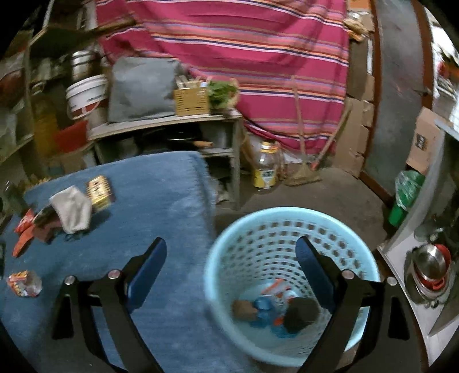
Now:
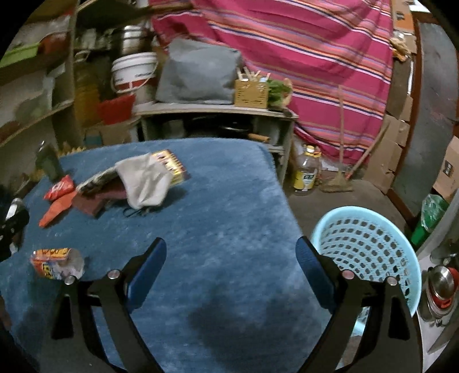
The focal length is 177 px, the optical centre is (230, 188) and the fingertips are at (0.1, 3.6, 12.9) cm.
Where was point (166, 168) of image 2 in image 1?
[90, 195]
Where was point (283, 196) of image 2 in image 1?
[202, 206]
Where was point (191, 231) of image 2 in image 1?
[106, 251]
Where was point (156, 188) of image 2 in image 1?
[82, 215]
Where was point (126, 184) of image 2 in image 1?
[60, 214]
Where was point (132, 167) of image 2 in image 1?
[62, 199]
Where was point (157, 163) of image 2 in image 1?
[80, 192]
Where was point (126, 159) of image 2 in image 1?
[58, 193]
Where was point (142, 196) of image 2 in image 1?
[72, 223]
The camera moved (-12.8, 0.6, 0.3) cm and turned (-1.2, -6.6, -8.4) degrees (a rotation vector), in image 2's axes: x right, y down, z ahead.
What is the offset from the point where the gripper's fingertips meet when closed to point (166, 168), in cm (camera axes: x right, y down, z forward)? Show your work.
In image 1: (90, 195)
Lens distortion: too large to triangulate
Depth by eye ≈ 26.1 cm
Right of the camera ≈ -9.9 cm
Down from the camera ≈ -3.2 cm
From the fingertips = (right, down, depth) - fingertips = (-9.9, -3.2, 26.1) - (0.1, 3.6, 12.9) = (-10.0, -6.8, 13.2) cm
Would the fingertips close on that exact spot? no
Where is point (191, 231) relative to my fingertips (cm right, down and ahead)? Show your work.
In image 1: (106, 251)
Lens distortion: too large to triangulate
Depth by eye ≈ 24.0 cm
Right of the camera ≈ -5.5 cm
Down from the camera ≈ 6.1 cm
From the fingertips = (right, down, depth) - fingertips = (-5.5, 6.1, 24.0) - (0.1, 3.6, 12.9) = (-5.6, 2.5, 11.1) cm
Would the fingertips close on that exact spot? no
